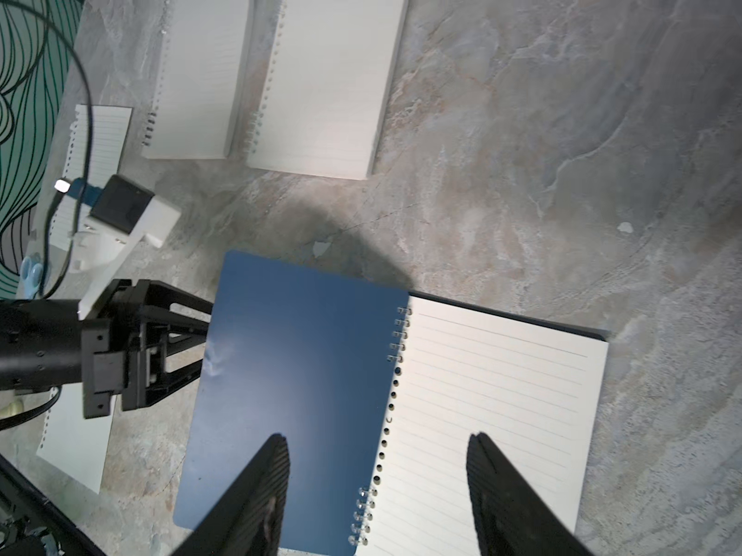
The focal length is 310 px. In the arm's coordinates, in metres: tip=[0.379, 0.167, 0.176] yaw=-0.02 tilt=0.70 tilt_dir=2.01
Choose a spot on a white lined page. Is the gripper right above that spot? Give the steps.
White lined page: pixel (500, 377)
Where the gripper would land: (444, 374)
Gap right in the picture: about 0.042 m
Gap up in the picture: about 0.000 m
Picture right, in the arm's axes = (cos(yaw), sin(yaw)) = (cos(-0.02), sin(-0.02)) = (1.000, -0.020)
Picture up, in the arm's axes = (-sin(yaw), cos(yaw)) = (0.020, 1.000)
Move = gap right * picture right + gap up * picture up = 0.042 * (1.000, -0.020) + 0.000 * (0.020, 1.000) = (0.042, -0.001) m
Target = tip + move = (0.379, 0.167) + (0.042, -0.001) = (0.421, 0.166) m
Distance to move = sqrt(0.042^2 + (-0.001)^2) = 0.042 m
Lined up (within 0.02 m)? 0.042 >= 0.02, so no
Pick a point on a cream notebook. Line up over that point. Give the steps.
Cream notebook: pixel (315, 130)
Where the gripper would land: (444, 374)
Gap right in the picture: about -0.121 m
Gap up in the picture: about 0.218 m
Picture right, in the arm's axes = (cos(yaw), sin(yaw)) = (cos(-0.02), sin(-0.02)) = (1.000, -0.020)
Picture up, in the arm's axes = (-sin(yaw), cos(yaw)) = (0.020, 1.000)
Move = gap right * picture right + gap up * picture up = -0.121 * (1.000, -0.020) + 0.218 * (0.020, 1.000) = (-0.117, 0.220) m
Target = tip + move = (0.379, 0.167) + (-0.117, 0.220) = (0.262, 0.387) m
Distance to move = sqrt((-0.117)^2 + 0.220^2) = 0.249 m
Already lined up (within 0.02 m)? 0.249 >= 0.02, so no
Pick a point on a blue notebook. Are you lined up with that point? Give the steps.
Blue notebook: pixel (352, 365)
Where the gripper would land: (444, 374)
Gap right in the picture: about -0.070 m
Gap up in the picture: about 0.006 m
Picture right, in the arm's axes = (cos(yaw), sin(yaw)) = (cos(-0.02), sin(-0.02)) = (1.000, -0.020)
Picture up, in the arm's axes = (-sin(yaw), cos(yaw)) = (0.020, 1.000)
Move = gap right * picture right + gap up * picture up = -0.070 * (1.000, -0.020) + 0.006 * (0.020, 1.000) = (-0.070, 0.007) m
Target = tip + move = (0.379, 0.167) + (-0.070, 0.007) = (0.309, 0.174) m
Distance to move = sqrt((-0.070)^2 + 0.007^2) = 0.070 m
Lined up (within 0.02 m)? 0.070 >= 0.02, so no
